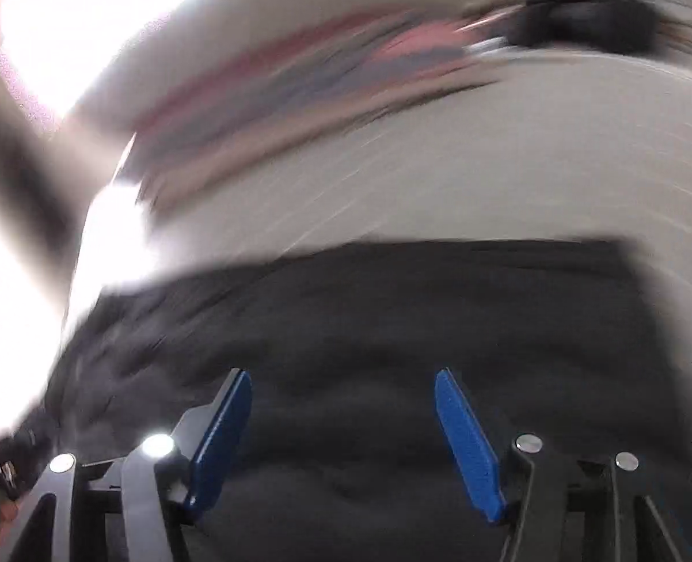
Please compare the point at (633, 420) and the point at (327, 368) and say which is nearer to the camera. The point at (633, 420) is nearer.
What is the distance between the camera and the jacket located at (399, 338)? 265 millimetres or so.
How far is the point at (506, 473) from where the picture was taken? I'd estimate 71 millimetres.
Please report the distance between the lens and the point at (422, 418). The depth is 211 millimetres.
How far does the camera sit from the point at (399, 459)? It's roughly 200 millimetres from the lens.
